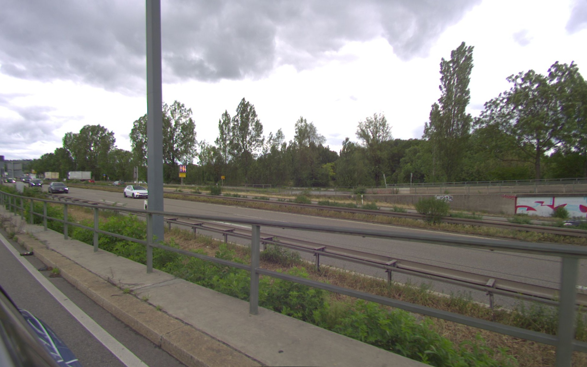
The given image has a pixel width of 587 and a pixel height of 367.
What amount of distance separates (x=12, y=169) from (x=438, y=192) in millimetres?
49409

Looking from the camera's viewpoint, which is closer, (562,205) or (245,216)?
(245,216)

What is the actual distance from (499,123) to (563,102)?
5728 mm

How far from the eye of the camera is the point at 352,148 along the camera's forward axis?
51636 mm

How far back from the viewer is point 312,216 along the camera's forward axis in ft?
73.1

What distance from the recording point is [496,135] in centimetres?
3705

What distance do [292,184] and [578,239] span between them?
5382cm

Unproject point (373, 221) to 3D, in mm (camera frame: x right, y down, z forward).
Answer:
(5382, 2449, 19456)

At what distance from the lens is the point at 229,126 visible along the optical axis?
72.4 meters

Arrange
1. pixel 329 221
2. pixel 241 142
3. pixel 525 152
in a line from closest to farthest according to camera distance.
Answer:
pixel 329 221 → pixel 525 152 → pixel 241 142

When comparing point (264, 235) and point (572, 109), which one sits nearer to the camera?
point (264, 235)

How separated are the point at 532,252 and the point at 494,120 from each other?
29420 millimetres

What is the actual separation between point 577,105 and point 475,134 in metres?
9.24

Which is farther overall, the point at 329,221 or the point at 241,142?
the point at 241,142

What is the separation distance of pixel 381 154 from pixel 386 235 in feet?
112

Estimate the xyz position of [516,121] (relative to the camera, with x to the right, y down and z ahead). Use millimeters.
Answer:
(25418, -6595, 34105)

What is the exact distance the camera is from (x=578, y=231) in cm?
1369

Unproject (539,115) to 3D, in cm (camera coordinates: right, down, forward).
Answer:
(2534, -658, 3083)

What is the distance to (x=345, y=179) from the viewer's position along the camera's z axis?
53.3m

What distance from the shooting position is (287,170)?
7099 cm

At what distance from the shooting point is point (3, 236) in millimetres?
10008

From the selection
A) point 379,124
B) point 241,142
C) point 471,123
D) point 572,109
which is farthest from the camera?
point 241,142

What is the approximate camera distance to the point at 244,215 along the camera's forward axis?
2301cm
